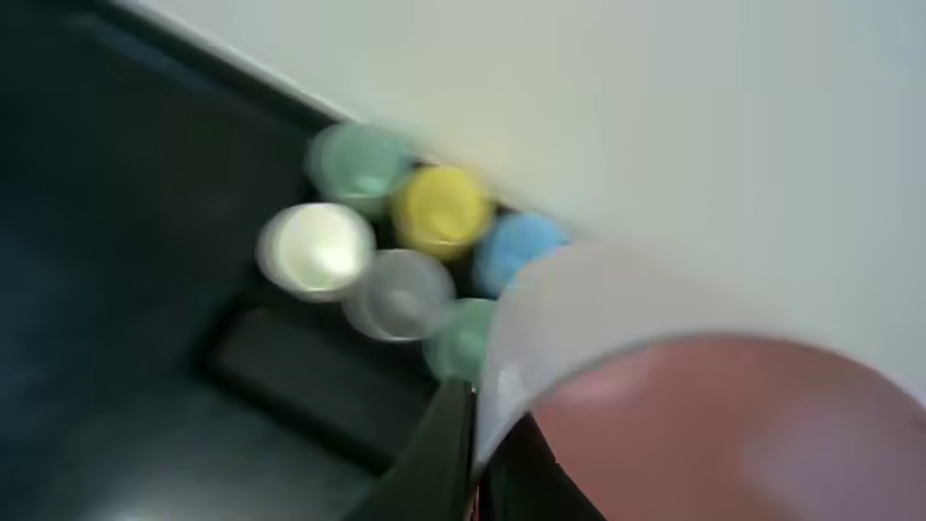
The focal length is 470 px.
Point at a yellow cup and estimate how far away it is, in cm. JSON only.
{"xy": [444, 207], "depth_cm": 41.1}
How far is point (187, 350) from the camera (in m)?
0.405
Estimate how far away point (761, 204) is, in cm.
31.2
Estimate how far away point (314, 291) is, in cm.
36.4
